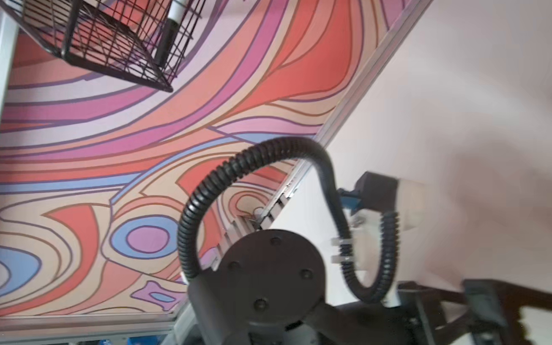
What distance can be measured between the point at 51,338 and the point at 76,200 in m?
0.292

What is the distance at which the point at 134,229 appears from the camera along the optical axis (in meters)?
0.451

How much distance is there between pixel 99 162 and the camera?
370 millimetres

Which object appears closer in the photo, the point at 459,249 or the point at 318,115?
the point at 459,249

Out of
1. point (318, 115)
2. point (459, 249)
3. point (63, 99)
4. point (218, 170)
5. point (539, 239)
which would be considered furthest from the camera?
point (318, 115)

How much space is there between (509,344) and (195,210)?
0.172 metres

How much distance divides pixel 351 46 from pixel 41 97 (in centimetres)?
41.1

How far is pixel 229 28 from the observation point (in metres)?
0.360

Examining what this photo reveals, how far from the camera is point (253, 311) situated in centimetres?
13.8

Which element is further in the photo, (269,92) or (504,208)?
(269,92)

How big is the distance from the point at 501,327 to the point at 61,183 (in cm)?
46.4

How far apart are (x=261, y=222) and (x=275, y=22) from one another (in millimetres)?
300

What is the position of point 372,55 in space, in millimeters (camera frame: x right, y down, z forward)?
(147, -167, 480)

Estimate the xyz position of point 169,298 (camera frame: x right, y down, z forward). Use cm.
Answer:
(-23.6, 26.0, 58.5)

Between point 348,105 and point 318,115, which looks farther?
point 318,115

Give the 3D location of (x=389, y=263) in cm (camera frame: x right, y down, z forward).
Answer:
(7.1, 5.4, 18.1)

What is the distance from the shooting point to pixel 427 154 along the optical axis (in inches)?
13.04

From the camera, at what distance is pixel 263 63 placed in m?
0.403

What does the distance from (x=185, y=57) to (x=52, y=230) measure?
12.12 inches

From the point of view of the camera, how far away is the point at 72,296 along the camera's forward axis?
46.8 centimetres

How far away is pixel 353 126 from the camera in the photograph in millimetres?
408

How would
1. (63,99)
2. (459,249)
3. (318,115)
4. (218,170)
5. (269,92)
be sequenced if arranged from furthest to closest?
(318,115) > (269,92) > (63,99) > (459,249) > (218,170)

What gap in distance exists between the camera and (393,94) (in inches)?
15.00
